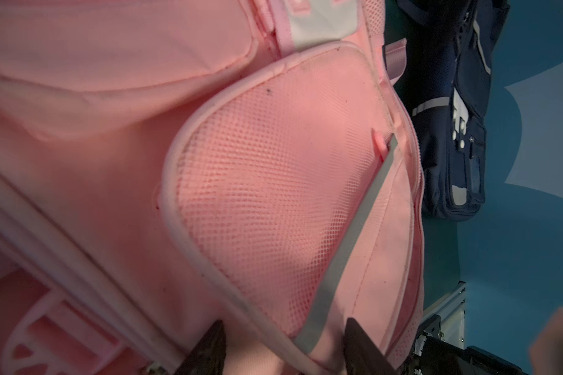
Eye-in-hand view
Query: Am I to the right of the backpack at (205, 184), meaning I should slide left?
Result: yes
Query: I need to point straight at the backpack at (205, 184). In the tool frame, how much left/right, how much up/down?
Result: 29 mm to the left, then 57 mm up
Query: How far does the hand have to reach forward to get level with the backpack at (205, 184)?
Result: 6 mm
